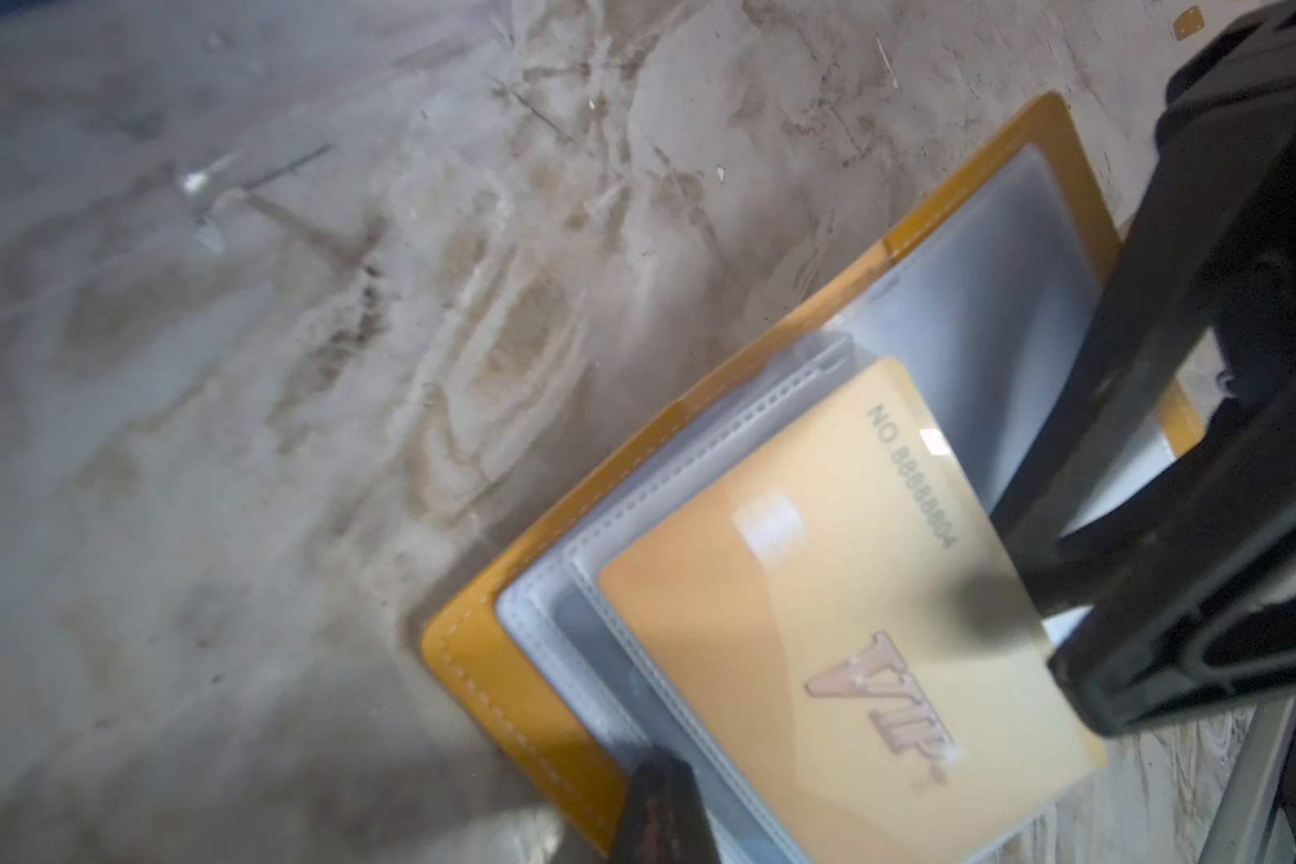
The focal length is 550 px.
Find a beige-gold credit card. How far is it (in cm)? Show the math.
Pixel: (825, 603)
Edges: (740, 464), (1011, 831)
Size in the image = sqrt((1011 - 740)**2 + (831 - 464)**2) = 456 px
Physical size ~ 7.4 cm
Depth = focal length * physical size / size in the image = 550 * 7.4 / 456 = 8.9 cm
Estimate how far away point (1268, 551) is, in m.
0.064
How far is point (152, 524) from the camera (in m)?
0.073
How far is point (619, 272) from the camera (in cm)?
12.0
